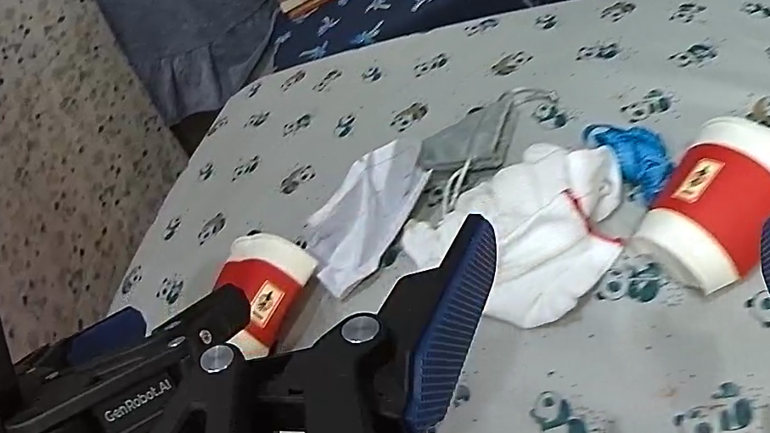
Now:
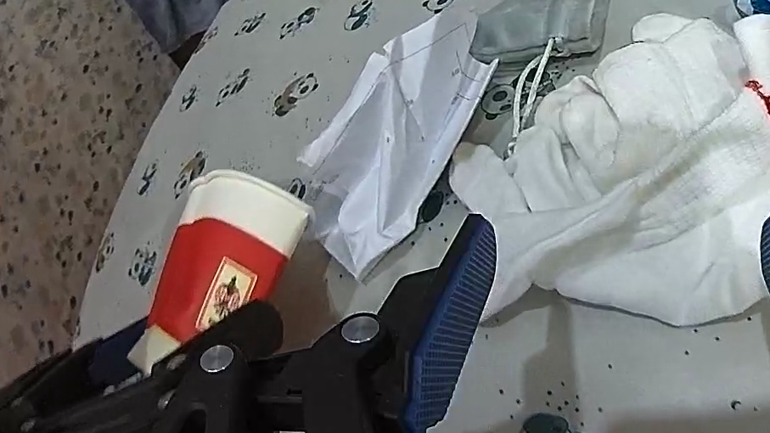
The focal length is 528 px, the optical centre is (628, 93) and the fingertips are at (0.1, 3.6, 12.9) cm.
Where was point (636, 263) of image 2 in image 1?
[500, 290]
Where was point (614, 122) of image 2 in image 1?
[496, 211]
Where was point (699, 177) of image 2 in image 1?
[534, 243]
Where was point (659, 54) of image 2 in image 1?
[528, 171]
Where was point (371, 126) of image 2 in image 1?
[353, 205]
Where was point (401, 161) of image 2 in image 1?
[371, 227]
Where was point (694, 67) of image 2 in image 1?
[549, 180]
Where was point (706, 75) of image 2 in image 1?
[555, 185]
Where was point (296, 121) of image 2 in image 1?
[299, 198]
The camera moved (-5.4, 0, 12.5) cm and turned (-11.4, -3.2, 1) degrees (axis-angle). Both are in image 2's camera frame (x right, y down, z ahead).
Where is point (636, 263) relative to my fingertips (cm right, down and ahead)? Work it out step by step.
In image 1: (500, 290)
Lens distortion: too large to triangulate
Depth ≈ 15.3 cm
Right of the camera ≈ 0.3 cm
Down from the camera ≈ 5.1 cm
From the fingertips = (right, down, depth) - fingertips = (0.3, 5.1, 15.3) - (0.1, 3.6, 12.9) = (0.2, 1.5, 2.4) cm
Between the fingers? no
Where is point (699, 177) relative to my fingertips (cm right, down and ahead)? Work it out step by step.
In image 1: (534, 243)
Lens distortion: small
With the camera's turn undone = (534, 243) rotated by (11.4, 3.2, -1) degrees = (569, 135)
Parallax in x = 569 - 699 = -130 px
Pixels from centre = 569 - 628 = -59 px
Depth = (focal length · move right - pixels from centre · move ahead) / parallax = (528 · (-5.4) - (-59) · 12.5) / (-130) = (-2851.2 - (-737.5)) / (-130) = -2113.7 / (-130) = 16.3 cm
Right of the camera = (x - centre x) · depth / focal length = (699 - 628) · 16.3 / 528 = 2.2 cm
Down from the camera = (y - centre y) · depth / focal length = (177 - 93) · 16.3 / 528 = 2.6 cm
From the fingertips = (right, down, depth) - fingertips = (2.2, 2.6, 16.3) - (0.1, 3.6, 12.9) = (2.1, -1.0, 3.4) cm
Between the fingers? no
